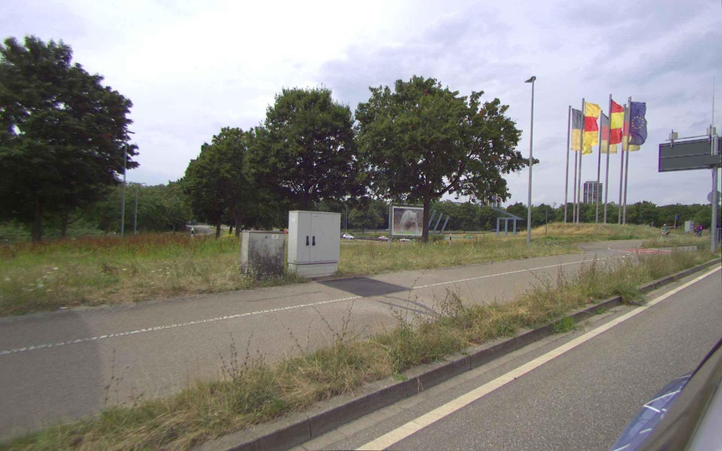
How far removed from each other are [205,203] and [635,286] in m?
41.7

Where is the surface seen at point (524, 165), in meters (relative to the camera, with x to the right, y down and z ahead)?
(12.32, -3.95, 27.39)

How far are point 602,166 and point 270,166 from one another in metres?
57.3

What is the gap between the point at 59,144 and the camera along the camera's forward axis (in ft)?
85.3

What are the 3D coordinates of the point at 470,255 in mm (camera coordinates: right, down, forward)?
(4208, 1194, 13745)

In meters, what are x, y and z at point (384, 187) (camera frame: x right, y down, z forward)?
(2.23, -2.52, 29.06)

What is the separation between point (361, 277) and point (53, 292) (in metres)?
5.28

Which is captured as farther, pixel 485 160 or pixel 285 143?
pixel 285 143

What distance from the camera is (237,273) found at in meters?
7.24

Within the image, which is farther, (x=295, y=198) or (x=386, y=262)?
(x=295, y=198)

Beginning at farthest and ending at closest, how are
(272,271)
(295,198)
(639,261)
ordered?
1. (295,198)
2. (639,261)
3. (272,271)

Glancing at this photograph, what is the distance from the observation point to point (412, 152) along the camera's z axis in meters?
24.0

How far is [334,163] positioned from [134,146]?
18029mm

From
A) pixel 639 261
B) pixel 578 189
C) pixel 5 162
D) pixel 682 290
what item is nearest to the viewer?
pixel 682 290

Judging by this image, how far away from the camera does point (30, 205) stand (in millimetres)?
26600

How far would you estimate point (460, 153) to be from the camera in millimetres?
24142

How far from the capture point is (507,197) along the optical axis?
29.8 m

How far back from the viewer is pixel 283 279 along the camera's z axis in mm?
7426

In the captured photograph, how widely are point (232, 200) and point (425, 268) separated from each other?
34.4m

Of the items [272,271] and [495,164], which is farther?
[495,164]

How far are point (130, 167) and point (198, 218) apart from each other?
18.0 m

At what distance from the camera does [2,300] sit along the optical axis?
4953 millimetres

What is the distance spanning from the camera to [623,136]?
175ft
